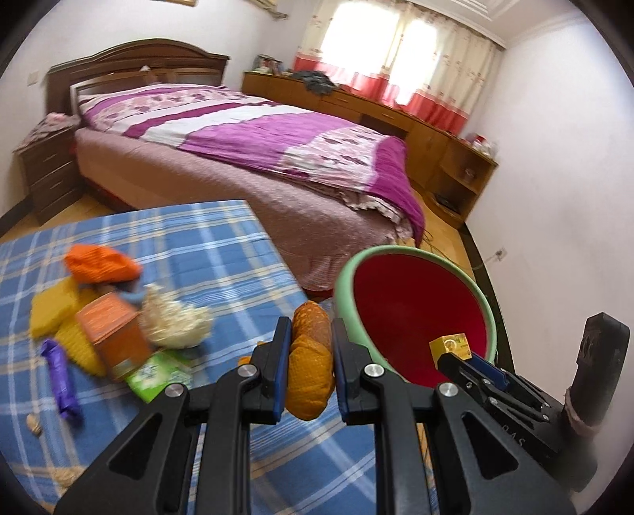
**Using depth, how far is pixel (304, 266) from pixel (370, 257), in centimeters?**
Around 42.5 cm.

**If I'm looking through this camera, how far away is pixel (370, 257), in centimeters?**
Around 33.6 cm.

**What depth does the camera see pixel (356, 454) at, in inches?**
Around 6.2 in.

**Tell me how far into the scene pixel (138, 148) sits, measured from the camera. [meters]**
Around 0.738 m.

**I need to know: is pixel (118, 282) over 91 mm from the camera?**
Yes.

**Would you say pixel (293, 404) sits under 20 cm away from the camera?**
Yes.

